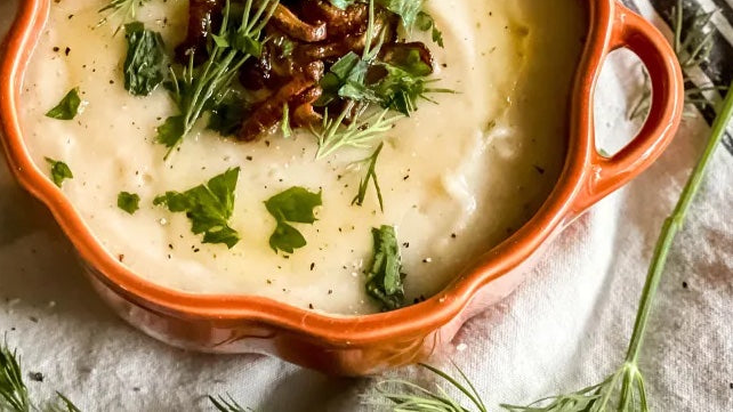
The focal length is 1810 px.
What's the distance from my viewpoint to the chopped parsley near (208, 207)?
0.408 m.
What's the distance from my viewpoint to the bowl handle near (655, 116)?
0.423 m.
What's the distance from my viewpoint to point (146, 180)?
0.412 m.
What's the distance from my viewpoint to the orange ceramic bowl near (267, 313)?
0.397 m.
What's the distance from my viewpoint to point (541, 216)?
0.407 m.
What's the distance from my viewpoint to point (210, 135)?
0.415 m.
